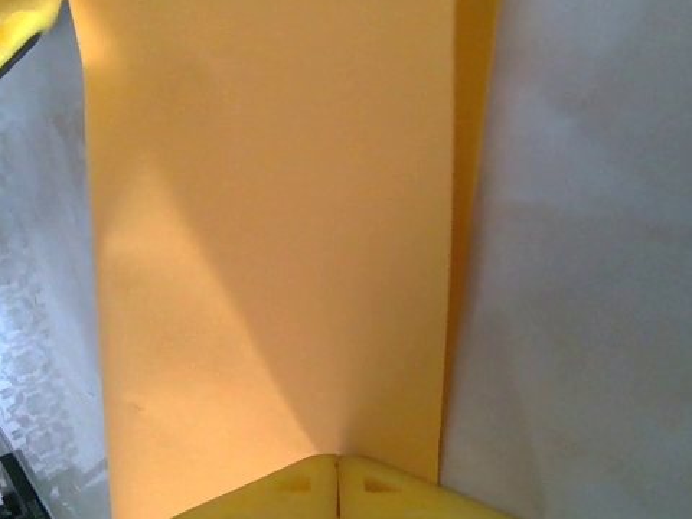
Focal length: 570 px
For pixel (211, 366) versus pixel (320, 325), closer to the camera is pixel (320, 325).
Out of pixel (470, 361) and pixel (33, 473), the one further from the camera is pixel (33, 473).
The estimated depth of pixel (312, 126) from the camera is 77 mm.
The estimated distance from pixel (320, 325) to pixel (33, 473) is 416 mm.
